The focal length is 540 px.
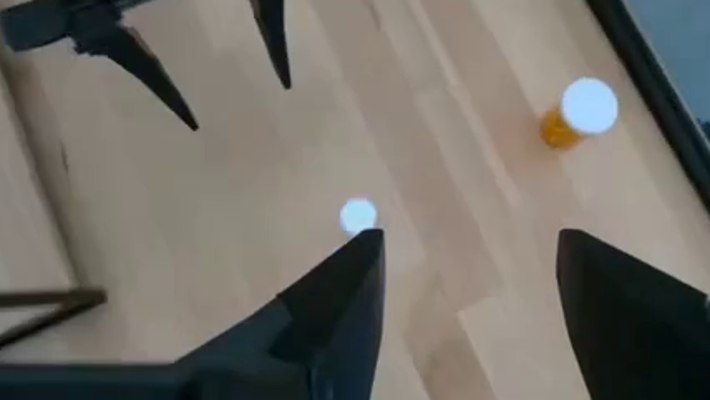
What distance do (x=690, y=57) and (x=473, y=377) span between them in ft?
4.69

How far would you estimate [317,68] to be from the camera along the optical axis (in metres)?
0.47

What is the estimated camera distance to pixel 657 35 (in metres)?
1.42

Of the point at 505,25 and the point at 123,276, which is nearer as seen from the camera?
the point at 123,276

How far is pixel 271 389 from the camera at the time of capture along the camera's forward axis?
0.06 metres

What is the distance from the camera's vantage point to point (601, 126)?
0.39 m

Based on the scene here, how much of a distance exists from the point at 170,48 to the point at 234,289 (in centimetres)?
21.7

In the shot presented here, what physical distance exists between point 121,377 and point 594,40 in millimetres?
528

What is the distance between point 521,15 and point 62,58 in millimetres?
411

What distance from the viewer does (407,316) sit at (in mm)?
437

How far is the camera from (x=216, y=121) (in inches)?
18.36

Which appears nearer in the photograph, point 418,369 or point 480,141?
point 418,369

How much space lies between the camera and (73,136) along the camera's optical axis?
46.5 centimetres

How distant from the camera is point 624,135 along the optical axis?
0.46 meters

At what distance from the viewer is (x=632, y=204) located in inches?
17.69

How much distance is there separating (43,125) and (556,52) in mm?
452

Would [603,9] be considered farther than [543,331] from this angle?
Yes

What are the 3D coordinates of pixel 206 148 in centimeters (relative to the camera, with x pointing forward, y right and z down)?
(46.2, -12.3, -4.4)

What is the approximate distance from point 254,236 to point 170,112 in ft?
0.43

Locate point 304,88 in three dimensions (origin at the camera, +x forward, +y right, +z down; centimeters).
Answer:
(47.1, -4.3, -9.8)

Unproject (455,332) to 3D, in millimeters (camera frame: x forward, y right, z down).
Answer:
(434, 82, 107)
